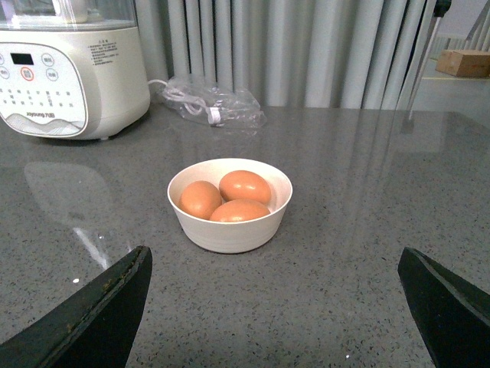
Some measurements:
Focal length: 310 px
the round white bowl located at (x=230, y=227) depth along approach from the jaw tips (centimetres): 12.3
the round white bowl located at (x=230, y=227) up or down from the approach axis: down
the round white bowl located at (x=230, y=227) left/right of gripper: left
